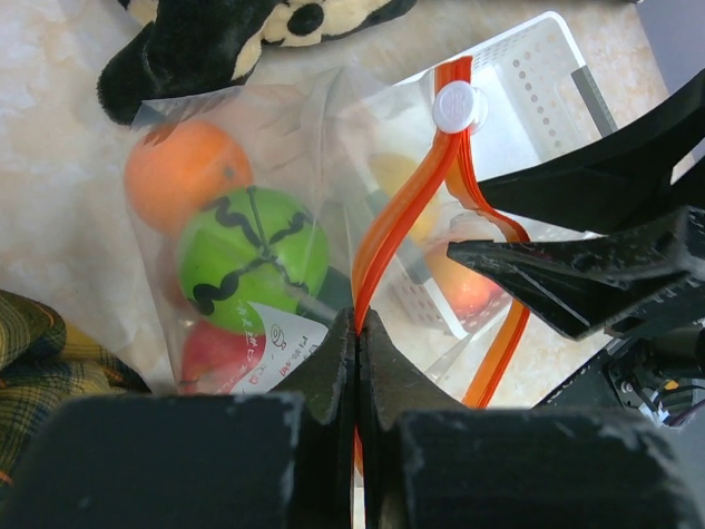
Is it the case that pixel <530, 342> is closer to the camera than pixel <521, 260>? Answer: No.
I want to know how far pixel <108, 88> is from pixel <252, 29>. (Unit: centimetres) Answer: 10.5 cm.
Please estimate how far pixel <530, 342> lies from pixel <521, 260>. (Unit: centimetres) Answer: 31.9 cm.
What distance separates pixel <676, 107> from the camera? (Unit: centimetres) Answer: 16.8 cm.
distance camera pixel <503, 141>
(Unit: centimetres) Answer: 49.5 cm.
